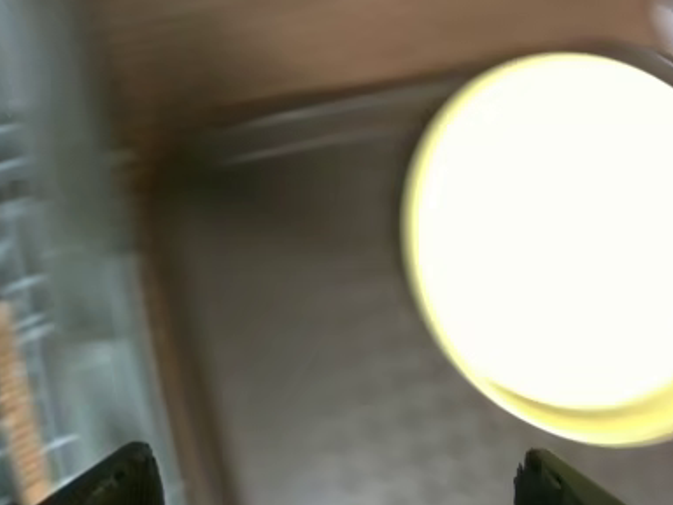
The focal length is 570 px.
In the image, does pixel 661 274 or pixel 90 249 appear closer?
pixel 90 249

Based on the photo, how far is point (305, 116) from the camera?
280 millimetres

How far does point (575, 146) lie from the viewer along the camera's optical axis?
298mm

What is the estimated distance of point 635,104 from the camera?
0.294 meters

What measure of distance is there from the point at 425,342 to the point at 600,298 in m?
0.095

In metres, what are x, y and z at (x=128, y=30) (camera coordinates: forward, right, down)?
(0.279, -0.101, -0.107)

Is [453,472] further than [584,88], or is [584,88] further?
[584,88]

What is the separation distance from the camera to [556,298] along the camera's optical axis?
0.922 feet

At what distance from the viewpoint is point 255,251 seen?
0.265m

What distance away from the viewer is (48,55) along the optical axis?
0.218 metres

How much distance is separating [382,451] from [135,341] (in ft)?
0.392

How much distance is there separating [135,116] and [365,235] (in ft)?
0.402

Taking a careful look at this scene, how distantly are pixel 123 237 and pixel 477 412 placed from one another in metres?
0.180

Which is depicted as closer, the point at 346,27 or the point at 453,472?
the point at 453,472

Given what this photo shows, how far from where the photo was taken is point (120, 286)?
0.730 ft

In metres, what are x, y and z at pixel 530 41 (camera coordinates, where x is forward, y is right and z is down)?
(0.310, 0.105, -0.114)

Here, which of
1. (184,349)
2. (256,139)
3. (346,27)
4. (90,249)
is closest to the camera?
(90,249)

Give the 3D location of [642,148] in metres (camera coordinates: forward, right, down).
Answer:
(0.300, 0.161, -0.055)

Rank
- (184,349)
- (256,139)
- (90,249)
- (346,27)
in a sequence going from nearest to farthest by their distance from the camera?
(90,249) → (184,349) → (256,139) → (346,27)

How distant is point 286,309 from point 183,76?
0.407 ft

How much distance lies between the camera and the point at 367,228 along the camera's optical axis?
0.274 meters

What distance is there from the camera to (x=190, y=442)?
0.239 metres

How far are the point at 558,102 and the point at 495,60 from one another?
0.132ft
